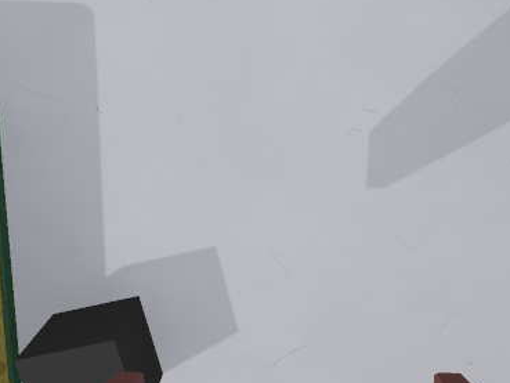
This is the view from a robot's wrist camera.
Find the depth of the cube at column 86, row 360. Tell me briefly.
The cube at column 86, row 360 sits about 13.9 centimetres away.
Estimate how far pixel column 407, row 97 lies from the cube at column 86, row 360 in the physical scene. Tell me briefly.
Just about 9.9 centimetres.
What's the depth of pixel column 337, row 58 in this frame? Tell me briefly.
14.3 centimetres, roughly.
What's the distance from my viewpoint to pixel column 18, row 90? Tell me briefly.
14.8 centimetres or so.
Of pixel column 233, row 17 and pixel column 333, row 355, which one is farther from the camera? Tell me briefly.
That would be pixel column 333, row 355.
